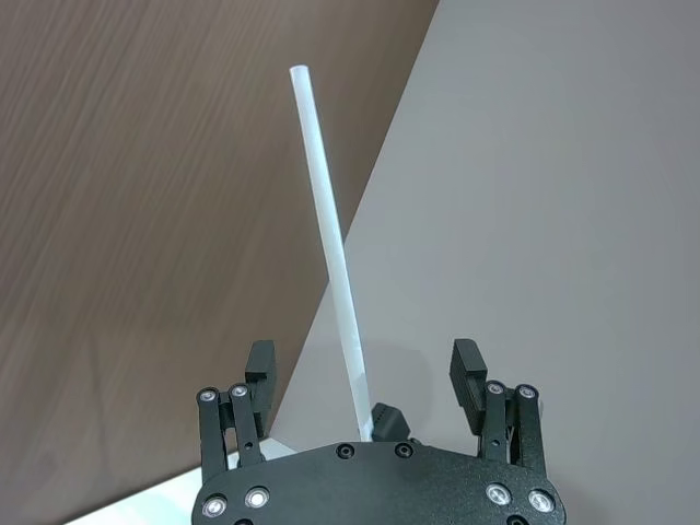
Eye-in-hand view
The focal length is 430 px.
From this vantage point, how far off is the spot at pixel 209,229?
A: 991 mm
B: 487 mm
B
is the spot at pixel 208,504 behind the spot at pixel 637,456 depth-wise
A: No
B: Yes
A
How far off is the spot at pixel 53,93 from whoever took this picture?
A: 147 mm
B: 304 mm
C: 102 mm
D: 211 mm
B
